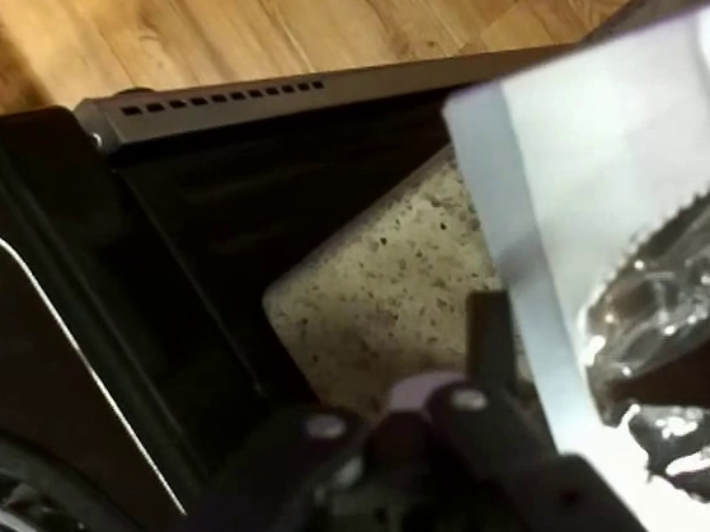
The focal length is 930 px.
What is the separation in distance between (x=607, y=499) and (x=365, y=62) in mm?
1269

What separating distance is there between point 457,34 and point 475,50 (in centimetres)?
3.2

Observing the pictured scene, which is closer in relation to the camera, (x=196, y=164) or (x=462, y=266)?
(x=462, y=266)

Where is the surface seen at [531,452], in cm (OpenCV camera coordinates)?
(2.1, 2.3, 11.1)

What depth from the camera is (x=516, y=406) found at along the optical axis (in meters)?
0.125

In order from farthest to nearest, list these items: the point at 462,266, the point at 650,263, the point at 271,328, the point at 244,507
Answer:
the point at 271,328, the point at 462,266, the point at 650,263, the point at 244,507

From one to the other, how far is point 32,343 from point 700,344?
0.266 m

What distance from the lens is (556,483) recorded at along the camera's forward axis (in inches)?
3.85

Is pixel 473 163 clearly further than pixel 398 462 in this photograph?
Yes

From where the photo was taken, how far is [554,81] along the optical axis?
0.148 meters

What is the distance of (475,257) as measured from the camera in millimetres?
313

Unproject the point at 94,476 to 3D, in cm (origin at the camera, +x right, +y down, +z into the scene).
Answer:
(-9.2, 7.6, 35.5)

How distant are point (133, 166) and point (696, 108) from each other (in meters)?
0.271

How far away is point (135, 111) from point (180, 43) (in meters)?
1.160

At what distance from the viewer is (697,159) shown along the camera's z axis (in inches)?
5.41

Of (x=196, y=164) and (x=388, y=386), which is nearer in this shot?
(x=388, y=386)

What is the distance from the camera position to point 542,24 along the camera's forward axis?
1166 mm

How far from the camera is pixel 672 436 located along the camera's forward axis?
0.153m

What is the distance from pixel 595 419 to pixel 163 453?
205mm

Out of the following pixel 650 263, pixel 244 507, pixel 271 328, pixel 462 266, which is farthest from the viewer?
pixel 271 328

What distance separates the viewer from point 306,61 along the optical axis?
1.379 meters

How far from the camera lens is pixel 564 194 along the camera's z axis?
5.92 inches

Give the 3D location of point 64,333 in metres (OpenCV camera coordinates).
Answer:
(-0.098, 0.023, 0.338)
